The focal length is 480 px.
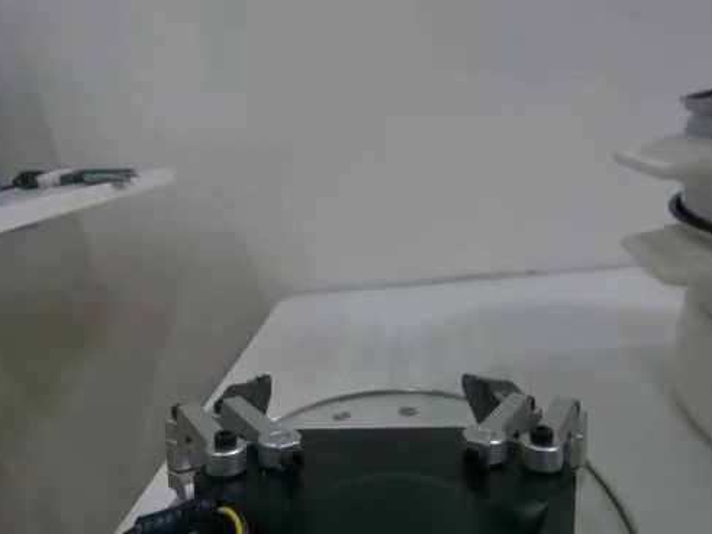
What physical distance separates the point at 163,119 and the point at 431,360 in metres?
0.503

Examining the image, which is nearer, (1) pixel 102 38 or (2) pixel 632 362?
(2) pixel 632 362

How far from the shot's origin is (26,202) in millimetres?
359

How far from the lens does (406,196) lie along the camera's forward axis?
25.97 inches

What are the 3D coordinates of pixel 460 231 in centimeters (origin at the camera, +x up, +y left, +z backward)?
(4.9, -14.3, -66.4)

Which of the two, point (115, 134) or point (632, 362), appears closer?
point (632, 362)

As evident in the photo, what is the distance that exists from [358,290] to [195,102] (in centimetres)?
35.1

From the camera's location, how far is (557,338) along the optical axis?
0.482 m

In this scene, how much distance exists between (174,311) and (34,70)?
406 millimetres

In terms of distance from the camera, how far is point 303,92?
0.637 m

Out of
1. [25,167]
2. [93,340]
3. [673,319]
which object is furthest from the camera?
[93,340]

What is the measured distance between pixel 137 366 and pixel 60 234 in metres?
0.248

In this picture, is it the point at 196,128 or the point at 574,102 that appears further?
the point at 196,128

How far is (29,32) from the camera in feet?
2.172

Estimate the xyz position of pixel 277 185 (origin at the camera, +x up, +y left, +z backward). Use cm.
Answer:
(11.6, 11.2, -67.9)

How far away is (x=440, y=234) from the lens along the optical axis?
668 mm

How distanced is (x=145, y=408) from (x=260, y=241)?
38.4 centimetres

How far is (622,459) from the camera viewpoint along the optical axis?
0.316 meters

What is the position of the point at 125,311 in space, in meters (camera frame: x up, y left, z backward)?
(-0.073, 0.379, -0.770)

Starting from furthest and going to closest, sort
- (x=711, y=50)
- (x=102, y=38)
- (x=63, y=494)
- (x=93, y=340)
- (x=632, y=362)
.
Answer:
(x=63, y=494), (x=93, y=340), (x=102, y=38), (x=711, y=50), (x=632, y=362)

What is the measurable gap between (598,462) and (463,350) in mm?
182

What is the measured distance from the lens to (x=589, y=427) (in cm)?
35.2

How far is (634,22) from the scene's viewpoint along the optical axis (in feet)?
1.820
